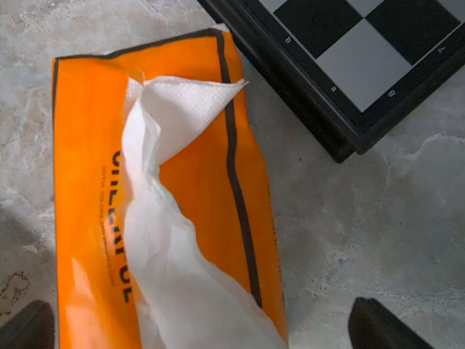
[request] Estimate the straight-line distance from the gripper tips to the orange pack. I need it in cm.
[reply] It measures 4.9 centimetres.
